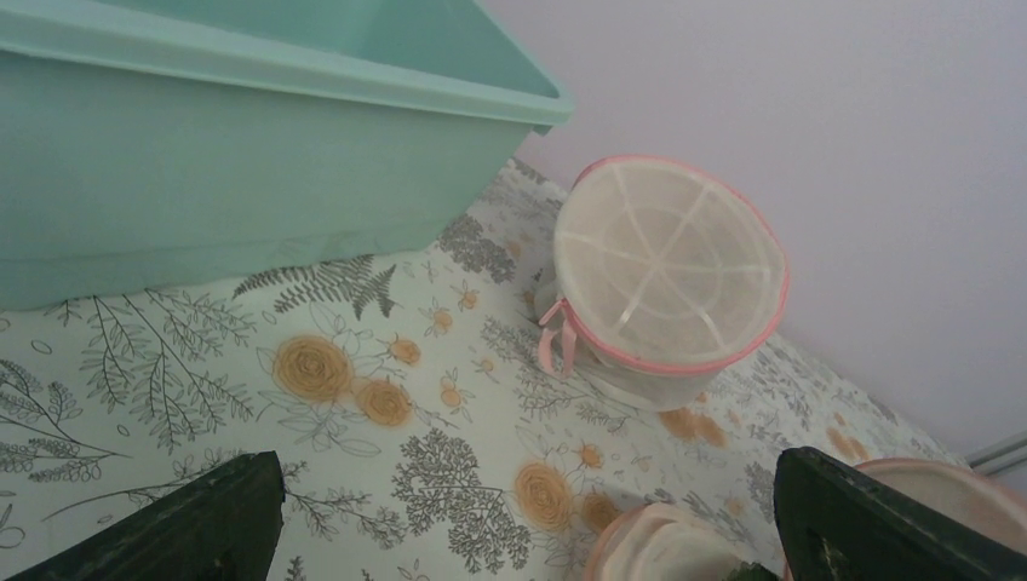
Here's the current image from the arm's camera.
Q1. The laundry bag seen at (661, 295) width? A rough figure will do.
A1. 6 inches.

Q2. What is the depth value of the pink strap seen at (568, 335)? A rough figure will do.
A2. 13 inches.

